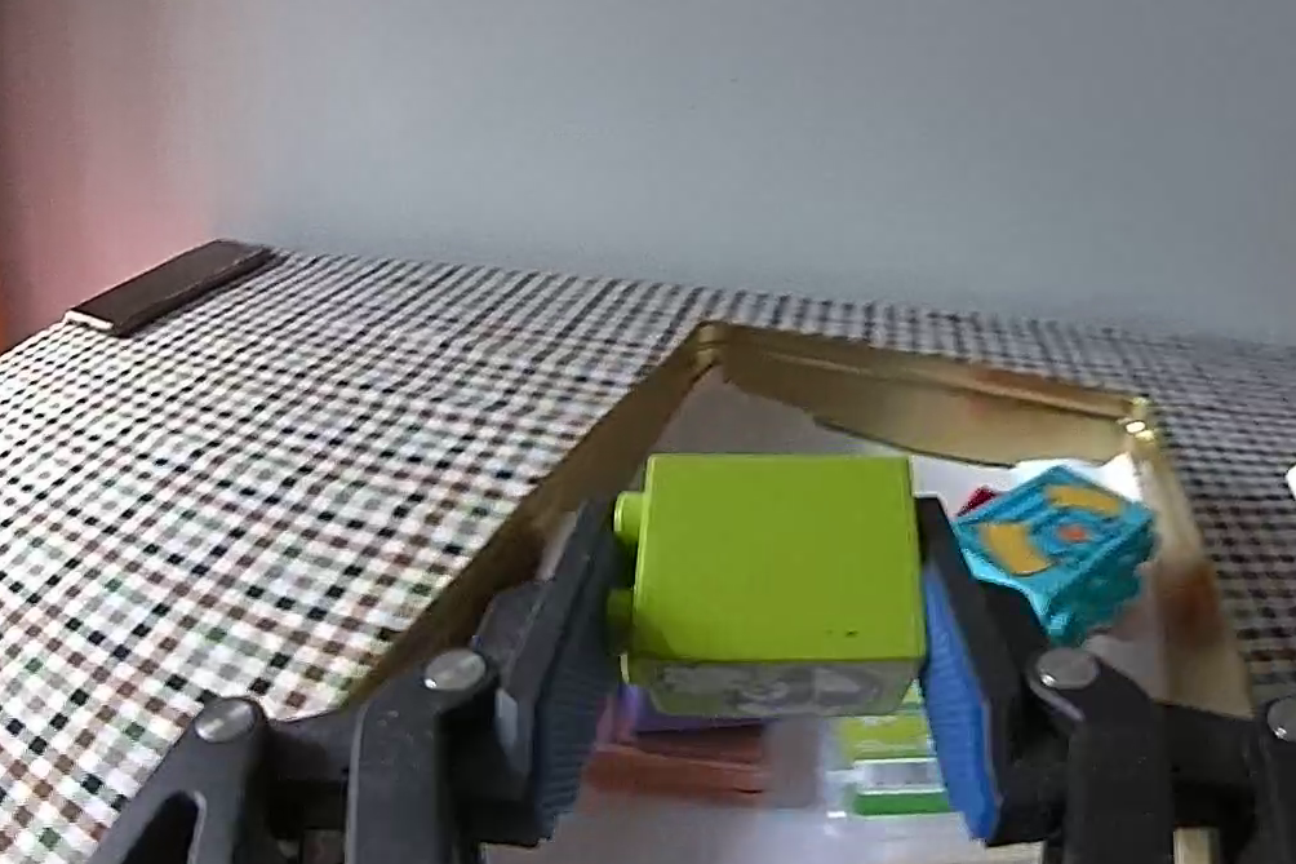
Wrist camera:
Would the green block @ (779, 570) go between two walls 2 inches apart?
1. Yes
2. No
1

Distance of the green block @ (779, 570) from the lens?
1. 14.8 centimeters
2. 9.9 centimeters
2

